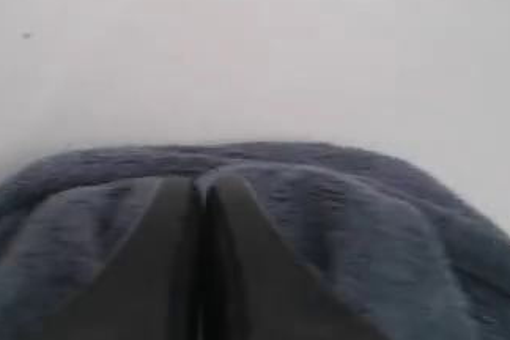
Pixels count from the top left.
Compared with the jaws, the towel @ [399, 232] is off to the right.
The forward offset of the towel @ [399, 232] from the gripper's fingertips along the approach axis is 1.6 inches.
